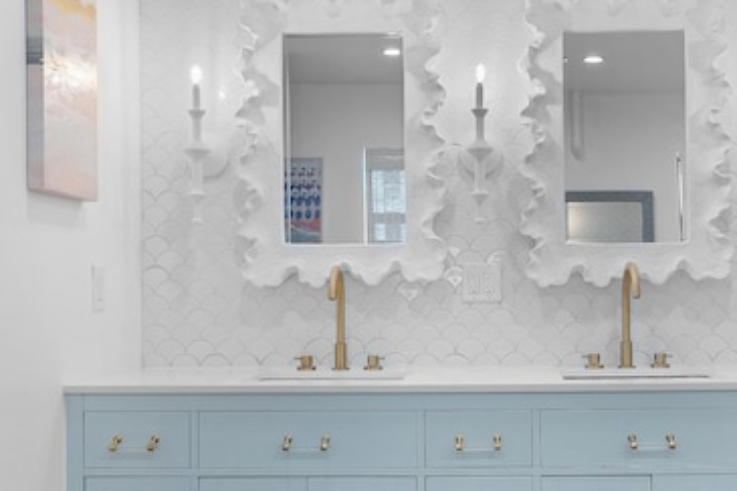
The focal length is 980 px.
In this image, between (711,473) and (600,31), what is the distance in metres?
1.33

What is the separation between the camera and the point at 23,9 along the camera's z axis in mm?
2337

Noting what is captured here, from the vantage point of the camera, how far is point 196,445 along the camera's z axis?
2464 millimetres

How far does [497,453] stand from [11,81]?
1400 millimetres

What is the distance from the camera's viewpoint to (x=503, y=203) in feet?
9.59

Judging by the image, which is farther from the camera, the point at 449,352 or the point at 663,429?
the point at 449,352

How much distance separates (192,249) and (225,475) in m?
0.82

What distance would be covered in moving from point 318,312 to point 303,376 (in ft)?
1.03

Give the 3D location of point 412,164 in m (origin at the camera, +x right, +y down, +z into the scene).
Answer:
(0.13, -0.24, 2.92)

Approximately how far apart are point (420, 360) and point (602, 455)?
74 centimetres

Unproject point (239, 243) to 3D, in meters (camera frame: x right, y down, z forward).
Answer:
(-0.38, 0.00, 3.01)

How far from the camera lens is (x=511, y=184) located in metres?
2.92

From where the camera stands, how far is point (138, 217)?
303 centimetres

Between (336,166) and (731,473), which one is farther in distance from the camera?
(336,166)

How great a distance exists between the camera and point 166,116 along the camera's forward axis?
3.06m

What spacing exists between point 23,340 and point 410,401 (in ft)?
2.95

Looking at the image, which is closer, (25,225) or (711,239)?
(25,225)

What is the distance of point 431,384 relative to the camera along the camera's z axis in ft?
7.85

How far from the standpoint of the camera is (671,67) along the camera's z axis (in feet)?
9.36

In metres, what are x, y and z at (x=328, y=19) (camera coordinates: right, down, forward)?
(-0.11, -0.67, 2.98)

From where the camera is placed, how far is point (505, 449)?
2.38m
